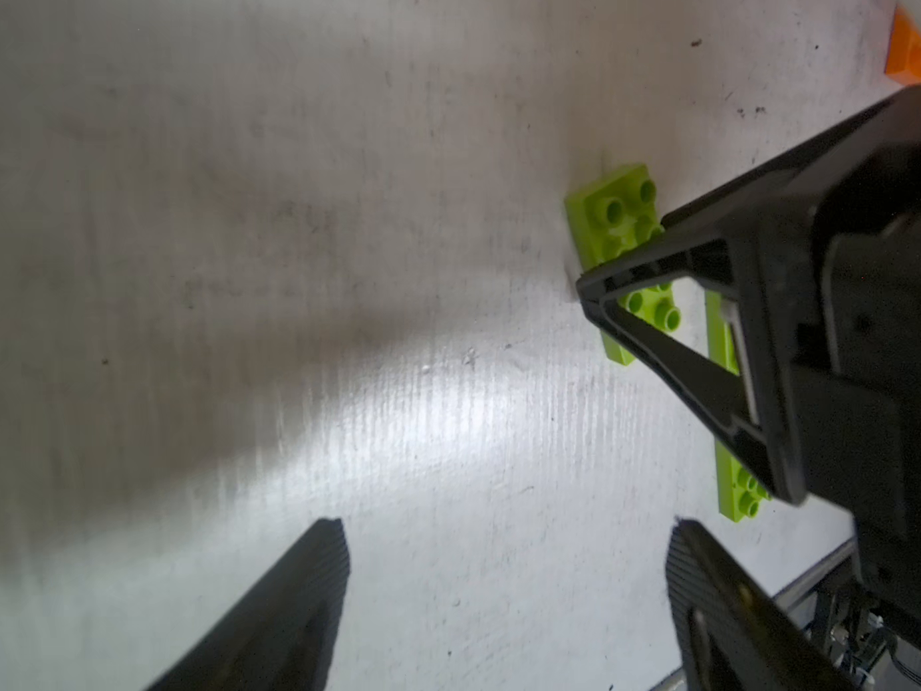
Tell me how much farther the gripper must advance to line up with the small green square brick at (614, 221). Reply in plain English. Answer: The axial distance from the jaws to the small green square brick at (614, 221) is 83 mm.
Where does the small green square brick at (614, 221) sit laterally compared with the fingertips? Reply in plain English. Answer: Measured sideways from the fingers, the position of the small green square brick at (614, 221) is 36 mm to the right.
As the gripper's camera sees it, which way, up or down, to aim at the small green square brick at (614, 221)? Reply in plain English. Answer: From the wrist cam's viewpoint, getting the tool on the small green square brick at (614, 221) means going up.
